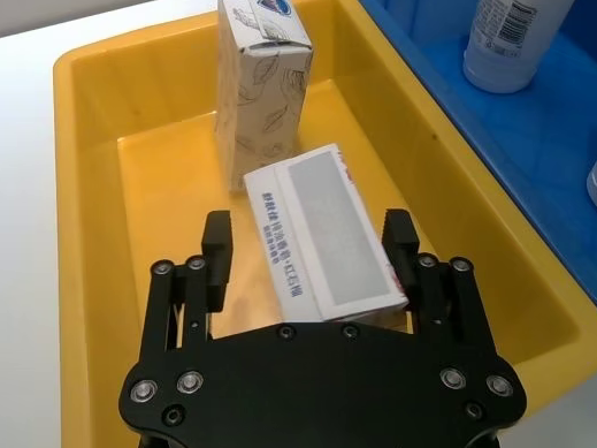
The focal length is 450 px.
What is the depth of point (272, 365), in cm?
10.4
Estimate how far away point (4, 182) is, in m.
0.282
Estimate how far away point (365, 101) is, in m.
0.279
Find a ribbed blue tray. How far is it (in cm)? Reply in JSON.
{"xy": [541, 136], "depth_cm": 28.8}
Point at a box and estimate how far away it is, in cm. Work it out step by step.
Pixel: (331, 270)
Endpoints: (267, 261), (371, 224)
Apparent size = sqrt((371 - 267)**2 + (261 - 224)**2) = 110 px
Actual size ~ 3.6 cm
Distance = focal length * actual size / apparent size = 450 * 3.6 / 110 = 14.7 cm
